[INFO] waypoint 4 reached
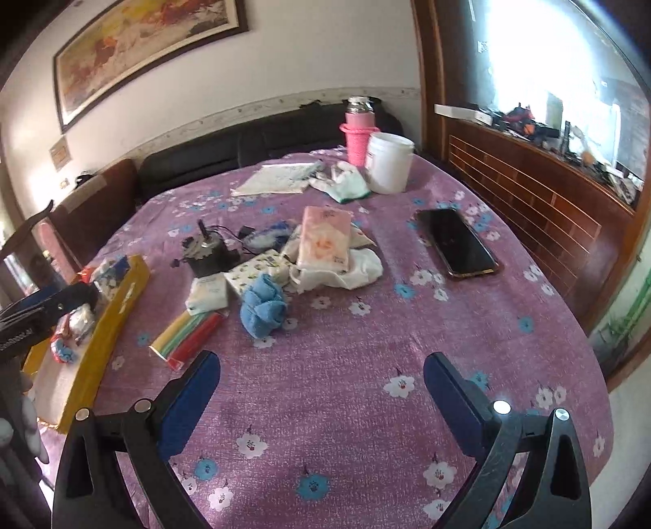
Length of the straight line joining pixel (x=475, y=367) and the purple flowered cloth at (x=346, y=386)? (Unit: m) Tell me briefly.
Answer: Somewhere around 0.121m.
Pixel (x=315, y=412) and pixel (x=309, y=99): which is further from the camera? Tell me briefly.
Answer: Pixel (x=309, y=99), it's more distant.
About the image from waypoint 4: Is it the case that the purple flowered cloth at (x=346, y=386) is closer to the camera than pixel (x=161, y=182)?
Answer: Yes
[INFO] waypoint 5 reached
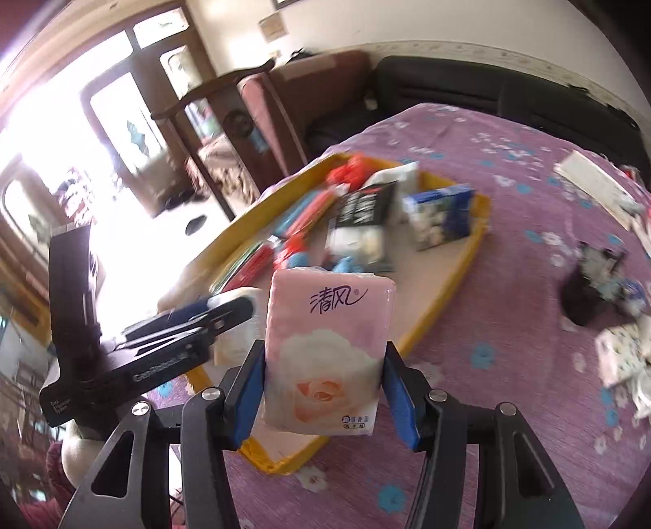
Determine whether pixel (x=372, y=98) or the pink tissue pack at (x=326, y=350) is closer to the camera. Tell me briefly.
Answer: Pretty sure it's the pink tissue pack at (x=326, y=350).
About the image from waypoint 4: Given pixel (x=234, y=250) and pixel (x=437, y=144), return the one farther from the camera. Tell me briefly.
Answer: Pixel (x=437, y=144) is more distant.
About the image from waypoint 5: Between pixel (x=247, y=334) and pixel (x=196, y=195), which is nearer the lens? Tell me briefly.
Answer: Pixel (x=247, y=334).
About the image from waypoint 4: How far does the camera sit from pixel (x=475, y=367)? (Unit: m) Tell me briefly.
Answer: 0.188m.
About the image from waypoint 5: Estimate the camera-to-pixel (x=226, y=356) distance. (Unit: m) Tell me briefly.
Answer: Estimated at 0.191m.
